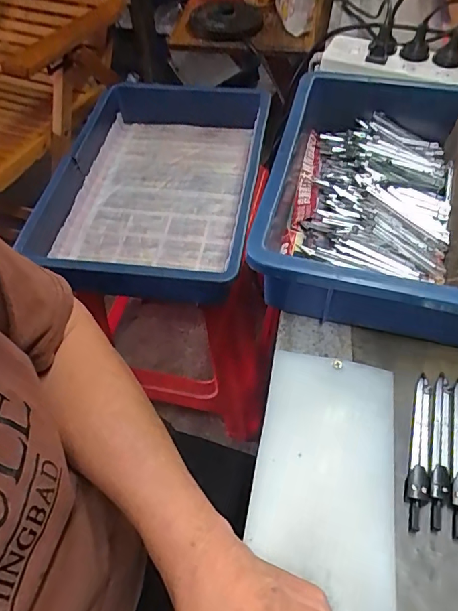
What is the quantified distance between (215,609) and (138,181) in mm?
612

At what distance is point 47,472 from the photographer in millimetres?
251

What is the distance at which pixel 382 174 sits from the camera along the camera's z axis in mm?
437

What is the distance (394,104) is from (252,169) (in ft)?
0.70

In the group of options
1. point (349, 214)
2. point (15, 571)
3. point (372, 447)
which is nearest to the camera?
point (15, 571)

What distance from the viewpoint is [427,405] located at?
1.148ft

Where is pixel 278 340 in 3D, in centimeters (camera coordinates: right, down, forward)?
(4.1, 2.9, 38.8)

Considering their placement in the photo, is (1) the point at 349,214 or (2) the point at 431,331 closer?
(2) the point at 431,331

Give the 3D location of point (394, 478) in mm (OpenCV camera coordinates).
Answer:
(113, 118, 320)

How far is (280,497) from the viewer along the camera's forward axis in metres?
0.31

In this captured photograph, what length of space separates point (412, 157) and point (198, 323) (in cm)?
71.0

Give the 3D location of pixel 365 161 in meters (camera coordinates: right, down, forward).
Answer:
(0.134, -0.141, 0.457)

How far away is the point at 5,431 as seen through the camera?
23.3 centimetres

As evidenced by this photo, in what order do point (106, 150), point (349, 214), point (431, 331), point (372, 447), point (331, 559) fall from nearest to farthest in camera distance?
point (331, 559) → point (372, 447) → point (431, 331) → point (349, 214) → point (106, 150)

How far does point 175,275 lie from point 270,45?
0.57m

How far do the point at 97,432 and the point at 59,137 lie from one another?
3.007ft

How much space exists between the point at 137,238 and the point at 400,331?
0.41m

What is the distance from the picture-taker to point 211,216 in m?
0.69

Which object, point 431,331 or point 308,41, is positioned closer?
point 431,331

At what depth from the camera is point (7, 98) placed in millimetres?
1080

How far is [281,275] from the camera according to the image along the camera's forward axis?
34.2 centimetres

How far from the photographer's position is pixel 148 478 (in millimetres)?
277

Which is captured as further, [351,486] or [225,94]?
[225,94]
